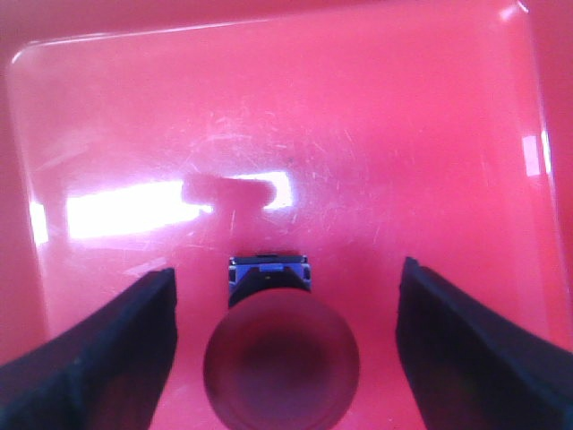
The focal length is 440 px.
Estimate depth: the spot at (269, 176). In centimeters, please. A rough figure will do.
~18 centimeters
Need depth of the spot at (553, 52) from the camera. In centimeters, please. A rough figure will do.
~18 centimeters
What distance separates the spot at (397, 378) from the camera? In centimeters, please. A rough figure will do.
~19 centimeters
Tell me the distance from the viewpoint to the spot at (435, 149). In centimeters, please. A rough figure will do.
~19 centimeters
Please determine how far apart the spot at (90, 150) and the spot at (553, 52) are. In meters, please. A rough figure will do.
~0.19 meters
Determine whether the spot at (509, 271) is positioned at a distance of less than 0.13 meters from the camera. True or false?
False
